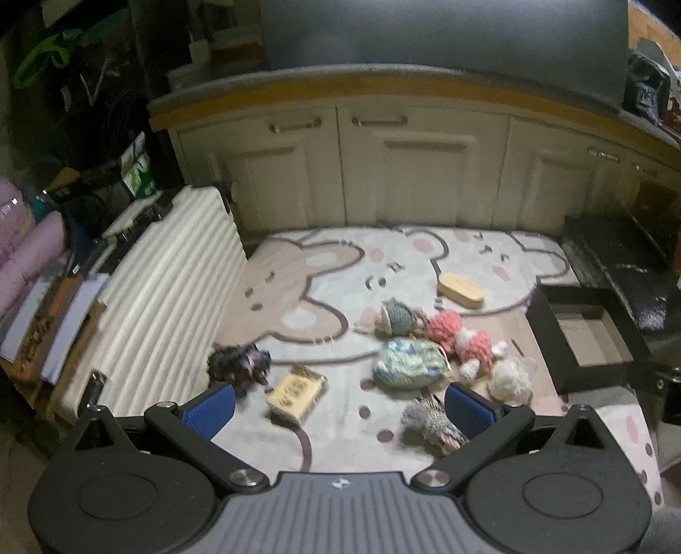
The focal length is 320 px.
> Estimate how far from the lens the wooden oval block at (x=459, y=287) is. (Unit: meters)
Its depth is about 0.529m.
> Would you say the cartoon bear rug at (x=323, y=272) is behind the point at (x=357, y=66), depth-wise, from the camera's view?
Yep
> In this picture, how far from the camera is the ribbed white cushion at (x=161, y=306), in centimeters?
The camera is 39.7cm from the ribbed white cushion at (x=161, y=306).
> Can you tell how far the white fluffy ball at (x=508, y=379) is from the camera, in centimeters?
36.7cm or so.
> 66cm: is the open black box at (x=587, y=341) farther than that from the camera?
Nope
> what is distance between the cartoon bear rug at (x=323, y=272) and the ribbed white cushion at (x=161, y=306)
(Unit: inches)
Roughly 12.7in.
